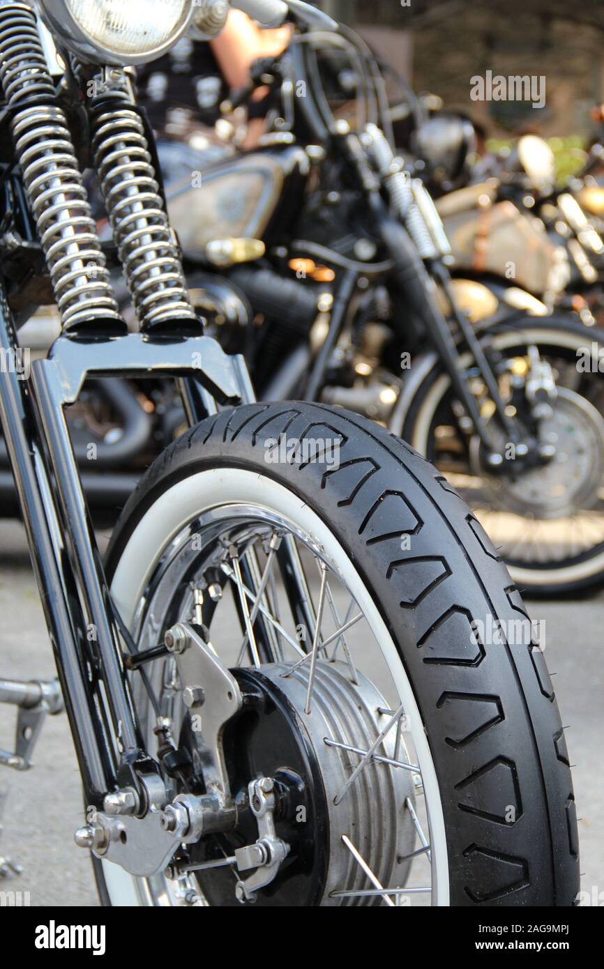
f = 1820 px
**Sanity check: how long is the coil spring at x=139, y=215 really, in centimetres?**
21.8 centimetres

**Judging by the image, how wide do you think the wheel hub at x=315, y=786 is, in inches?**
8.2 inches

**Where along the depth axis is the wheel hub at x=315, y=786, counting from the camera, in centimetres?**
153.5 centimetres

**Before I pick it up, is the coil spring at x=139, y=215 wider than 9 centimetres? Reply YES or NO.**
NO

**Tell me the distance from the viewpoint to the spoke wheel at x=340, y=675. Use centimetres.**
162.0 centimetres

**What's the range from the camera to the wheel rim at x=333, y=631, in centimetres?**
167.5 centimetres

